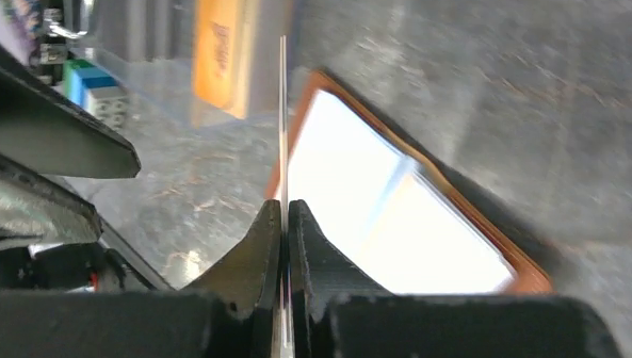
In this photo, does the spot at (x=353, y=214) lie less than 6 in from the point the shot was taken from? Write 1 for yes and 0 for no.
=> 0
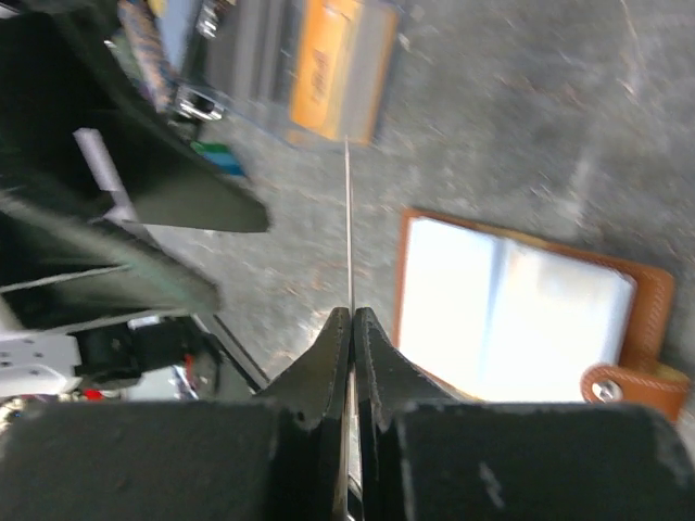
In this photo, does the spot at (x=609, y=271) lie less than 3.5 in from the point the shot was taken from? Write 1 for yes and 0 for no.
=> 0
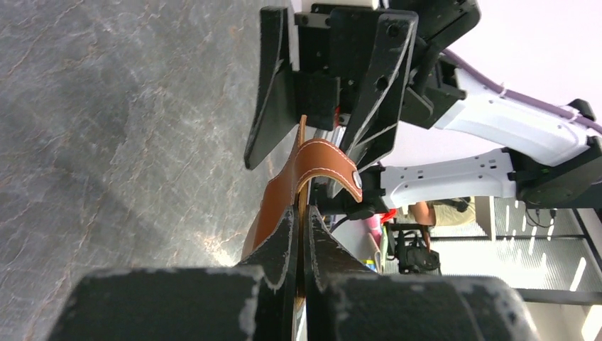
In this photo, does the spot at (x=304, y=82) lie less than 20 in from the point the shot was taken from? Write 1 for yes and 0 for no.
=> 1
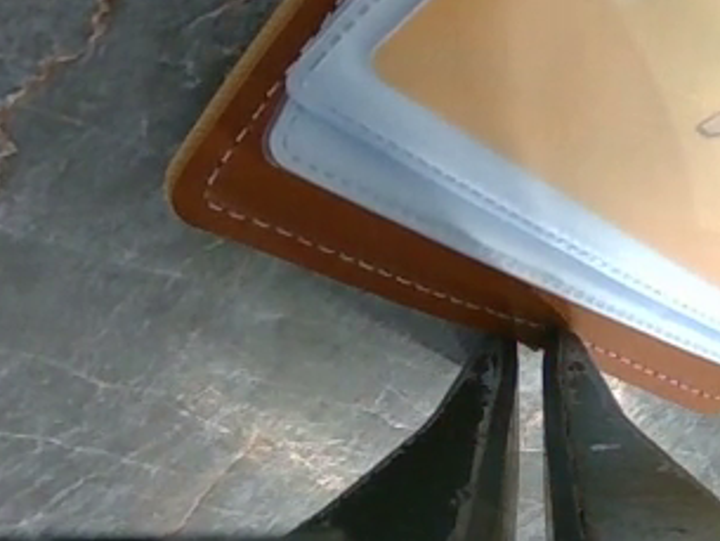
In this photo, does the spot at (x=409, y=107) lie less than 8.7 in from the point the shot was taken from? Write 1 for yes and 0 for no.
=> 1
